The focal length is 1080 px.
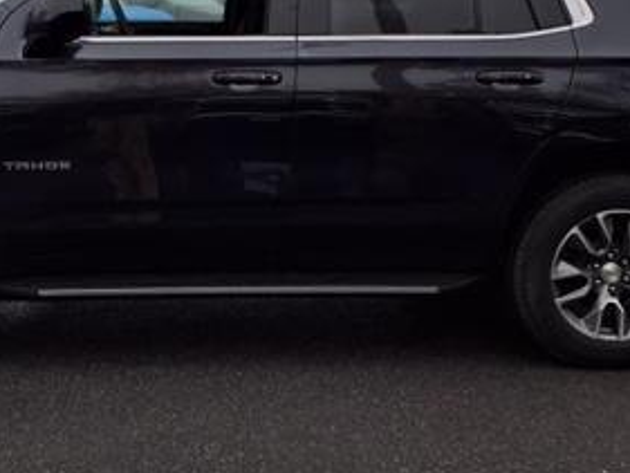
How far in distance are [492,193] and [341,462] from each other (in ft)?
4.28

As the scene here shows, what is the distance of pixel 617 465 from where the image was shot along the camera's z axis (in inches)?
149

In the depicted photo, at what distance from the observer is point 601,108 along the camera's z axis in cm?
436

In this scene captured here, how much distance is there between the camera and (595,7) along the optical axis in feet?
14.4

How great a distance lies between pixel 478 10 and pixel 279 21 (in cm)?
81

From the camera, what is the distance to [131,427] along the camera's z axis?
3867mm

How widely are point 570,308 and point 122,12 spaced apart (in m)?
2.32

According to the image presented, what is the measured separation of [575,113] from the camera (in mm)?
4348

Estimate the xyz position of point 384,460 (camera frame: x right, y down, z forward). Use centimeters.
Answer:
(22, 73, 371)

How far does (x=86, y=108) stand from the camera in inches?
159

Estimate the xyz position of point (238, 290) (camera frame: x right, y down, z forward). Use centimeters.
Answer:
(-30, 21, 431)

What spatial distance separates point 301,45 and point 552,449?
1714 millimetres

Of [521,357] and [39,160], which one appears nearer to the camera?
[39,160]

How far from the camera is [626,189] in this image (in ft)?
14.7

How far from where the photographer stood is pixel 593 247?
14.9 feet

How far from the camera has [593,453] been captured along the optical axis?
3.85 metres

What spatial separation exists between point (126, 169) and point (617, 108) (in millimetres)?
1947

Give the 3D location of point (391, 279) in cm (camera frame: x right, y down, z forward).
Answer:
(30, 16, 443)

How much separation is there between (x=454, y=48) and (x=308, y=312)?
161 cm

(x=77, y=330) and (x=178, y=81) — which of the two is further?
(x=77, y=330)
